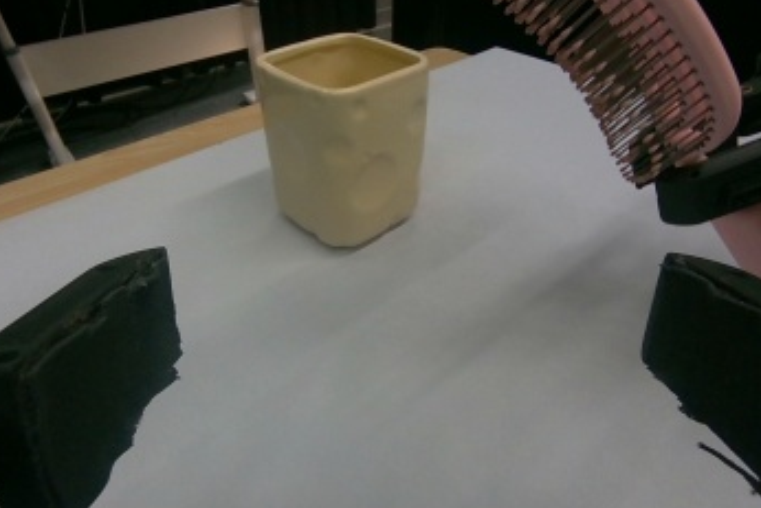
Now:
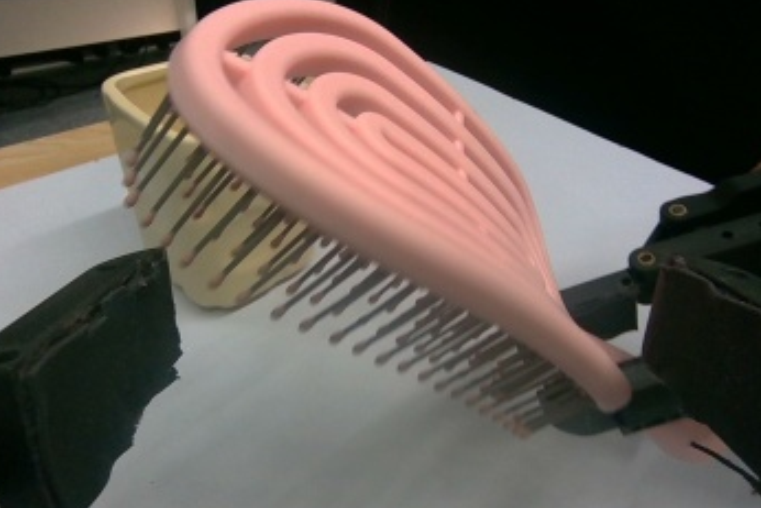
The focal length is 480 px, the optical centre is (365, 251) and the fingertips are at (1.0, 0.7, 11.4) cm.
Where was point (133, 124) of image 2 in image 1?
[293, 92]
